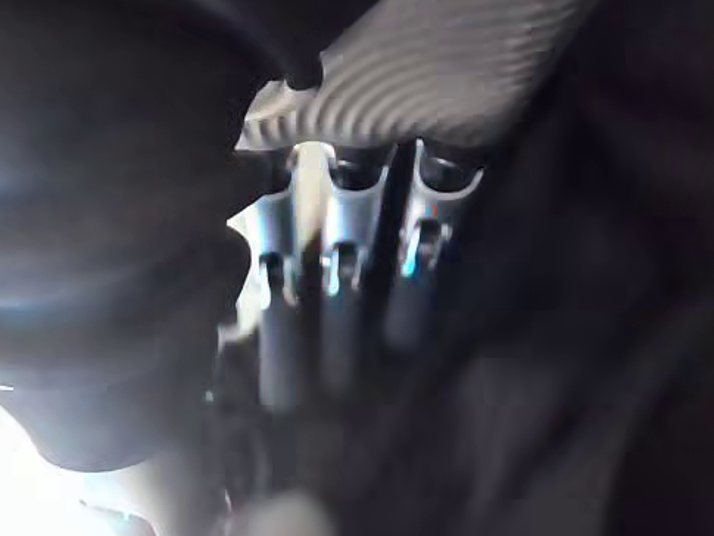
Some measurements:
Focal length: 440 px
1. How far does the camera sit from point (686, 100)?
4 in, roughly.
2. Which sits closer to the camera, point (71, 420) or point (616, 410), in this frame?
That would be point (71, 420).
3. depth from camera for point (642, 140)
The depth is 4 in.
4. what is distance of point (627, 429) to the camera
About 4 in from the camera.
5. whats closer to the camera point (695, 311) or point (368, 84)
The nearer one is point (368, 84).
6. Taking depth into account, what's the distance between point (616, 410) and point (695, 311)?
Looks like 1 in.
